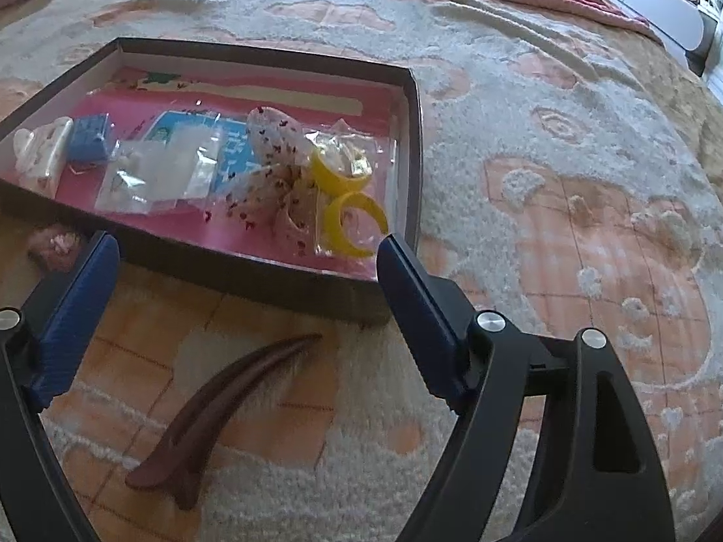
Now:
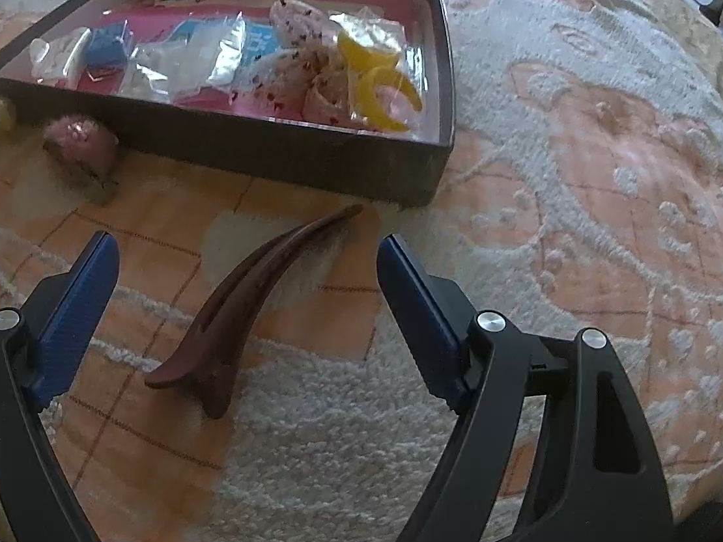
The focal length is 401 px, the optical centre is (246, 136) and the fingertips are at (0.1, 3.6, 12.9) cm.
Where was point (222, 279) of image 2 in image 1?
[192, 393]
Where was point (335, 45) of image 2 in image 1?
[308, 163]
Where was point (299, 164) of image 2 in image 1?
[265, 290]
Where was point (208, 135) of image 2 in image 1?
[182, 258]
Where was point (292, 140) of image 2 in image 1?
[258, 273]
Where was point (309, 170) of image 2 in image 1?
[275, 295]
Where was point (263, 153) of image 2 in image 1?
[232, 279]
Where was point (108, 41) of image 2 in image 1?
[89, 137]
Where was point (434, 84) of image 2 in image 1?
[404, 197]
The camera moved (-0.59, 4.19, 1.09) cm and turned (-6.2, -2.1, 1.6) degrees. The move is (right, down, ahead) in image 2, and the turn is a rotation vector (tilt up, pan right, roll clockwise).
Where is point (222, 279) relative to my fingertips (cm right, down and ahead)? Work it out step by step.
Same point in image 1: (192, 393)
Lens distortion: too large to triangulate
Estimated depth: about 15.4 cm
Right of the camera: about -1.0 cm
Down from the camera: about 5.8 cm
From the fingertips = (right, down, depth) - fingertips = (-1.0, 5.8, 15.4) - (0.1, 3.6, 12.9) = (-1.1, 2.2, 2.5) cm
Would the fingertips close on that exact spot? no
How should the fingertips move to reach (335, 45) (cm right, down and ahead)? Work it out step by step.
Same point in image 1: (308, 163)
Lens distortion: small
With the camera's turn undone = (308, 163) rotated by (6.2, 2.1, -1.6) degrees = (323, 118)
Disparity in y = 118 - 45 = 73 px
Pixels from centre = 118 - 136 = -18 px
Depth = (focal length * move down - pixels from centre * move ahead) / disparity = (401 * 4.19 - (-18) * 1.09) / 73 = (1680.19 - (-19.62)) / 73 = 1699.81 / 73 = 23.3 cm
Right of the camera: about 5.4 cm
Down from the camera: about -5.5 cm
From the fingertips = (right, down, depth) - fingertips = (5.4, -5.5, 23.3) - (0.1, 3.6, 12.9) = (5.3, -9.1, 10.4) cm
Would the fingertips close on that exact spot? no
